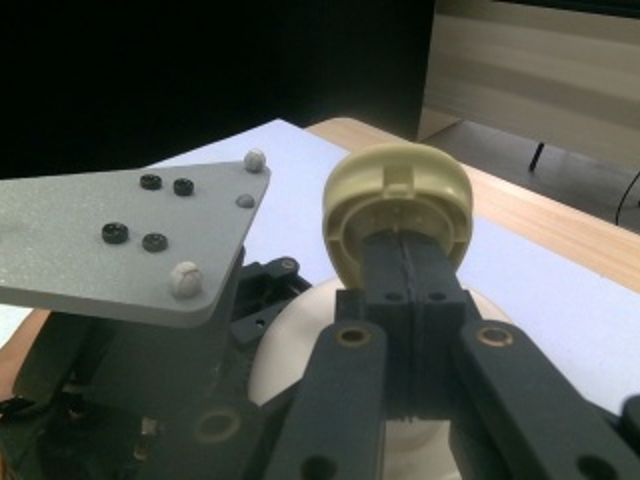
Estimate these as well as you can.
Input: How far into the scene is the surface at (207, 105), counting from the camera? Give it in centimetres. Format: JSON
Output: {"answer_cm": 79.3}
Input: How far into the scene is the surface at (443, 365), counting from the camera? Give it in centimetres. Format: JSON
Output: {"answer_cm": 7.5}
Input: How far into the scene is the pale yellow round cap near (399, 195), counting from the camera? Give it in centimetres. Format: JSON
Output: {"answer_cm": 9.5}
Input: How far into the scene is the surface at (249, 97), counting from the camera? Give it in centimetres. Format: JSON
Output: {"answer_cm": 84.9}
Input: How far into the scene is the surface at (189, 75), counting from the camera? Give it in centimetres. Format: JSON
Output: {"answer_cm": 74.9}
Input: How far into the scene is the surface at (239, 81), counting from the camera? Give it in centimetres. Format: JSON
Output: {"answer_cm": 82.1}
